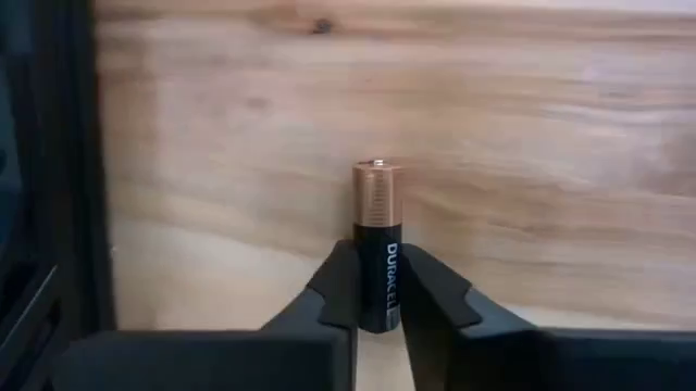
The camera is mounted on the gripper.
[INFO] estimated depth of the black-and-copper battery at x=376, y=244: 9.5 centimeters
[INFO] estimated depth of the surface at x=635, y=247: 9.6 centimeters
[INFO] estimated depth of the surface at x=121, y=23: 10.5 centimeters
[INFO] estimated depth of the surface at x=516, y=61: 9.1 centimeters
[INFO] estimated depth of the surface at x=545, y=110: 9.3 centimeters
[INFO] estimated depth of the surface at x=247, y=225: 11.3 centimeters
